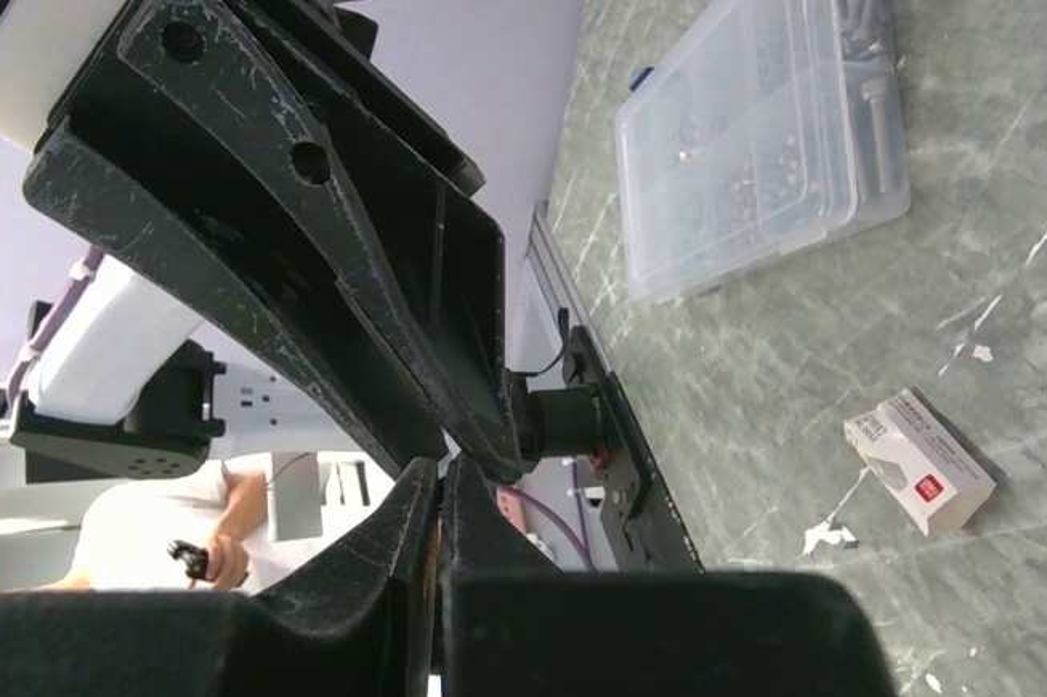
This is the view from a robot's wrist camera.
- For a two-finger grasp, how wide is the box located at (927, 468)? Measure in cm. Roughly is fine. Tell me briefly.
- The real width of the box located at (927, 468) is roughly 3 centimetres.
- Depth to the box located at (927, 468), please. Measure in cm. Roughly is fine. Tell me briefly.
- The range from the camera to the box located at (927, 468) is 27 centimetres.
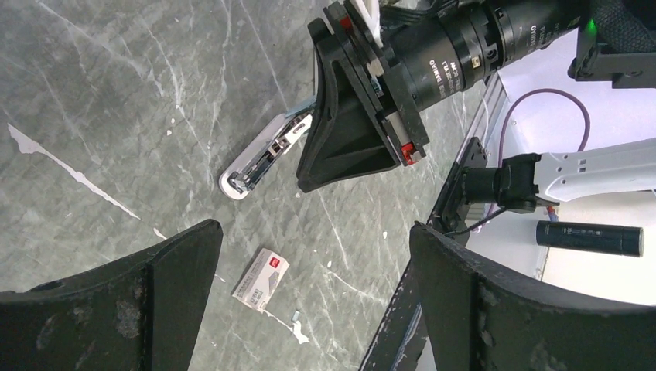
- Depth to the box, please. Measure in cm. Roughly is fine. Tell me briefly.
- The range from the camera to the box is 31 centimetres.
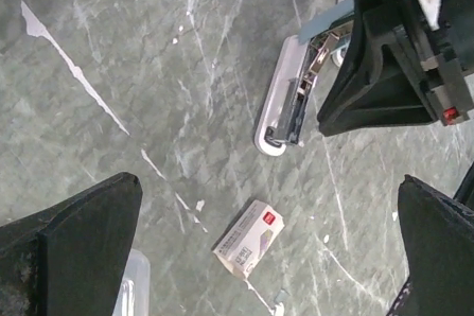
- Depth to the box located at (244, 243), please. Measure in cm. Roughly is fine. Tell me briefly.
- The range from the camera to the box located at (244, 243) is 35 centimetres.
